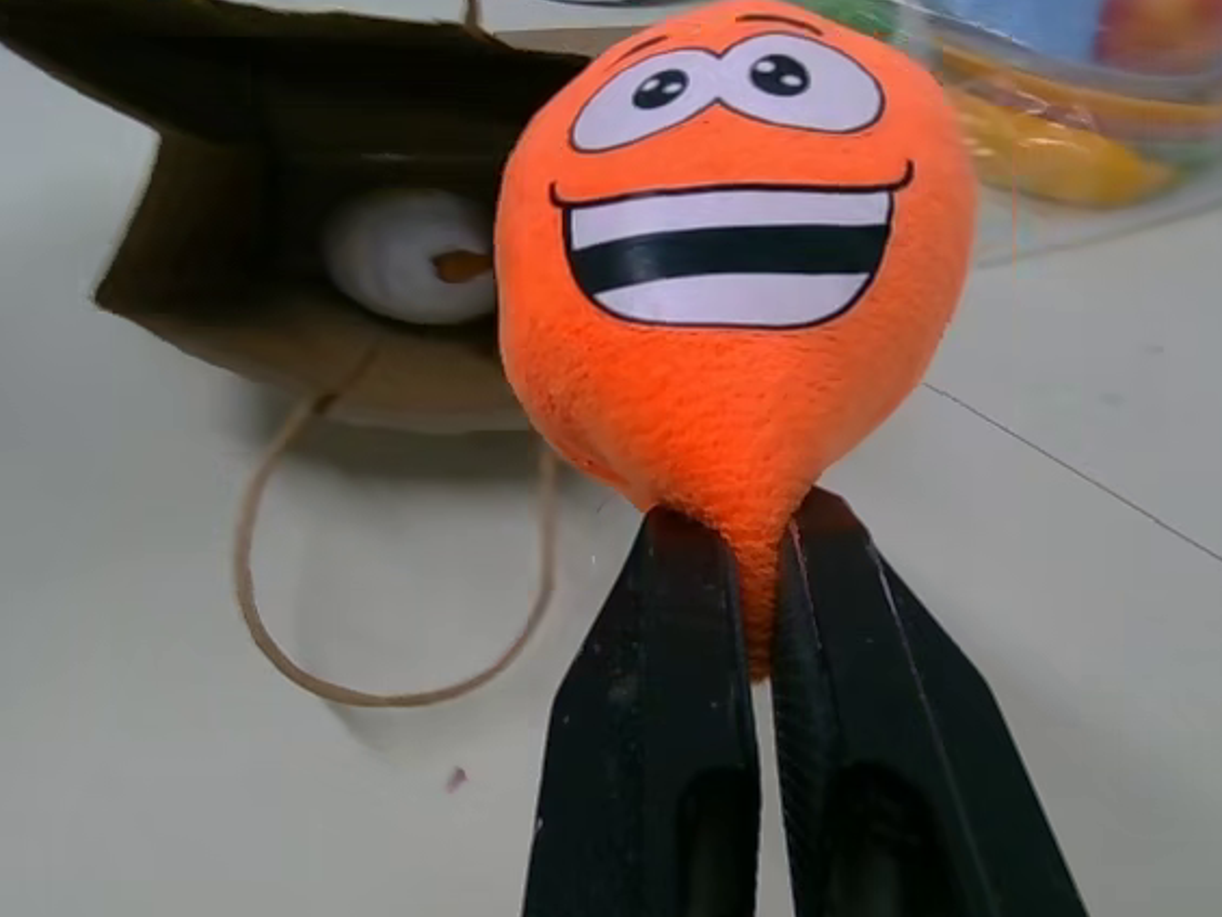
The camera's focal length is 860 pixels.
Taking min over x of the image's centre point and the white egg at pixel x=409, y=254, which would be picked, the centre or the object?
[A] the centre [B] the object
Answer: [B]
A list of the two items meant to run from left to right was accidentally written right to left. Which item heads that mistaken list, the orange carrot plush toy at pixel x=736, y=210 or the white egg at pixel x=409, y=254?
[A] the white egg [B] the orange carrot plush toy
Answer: [B]
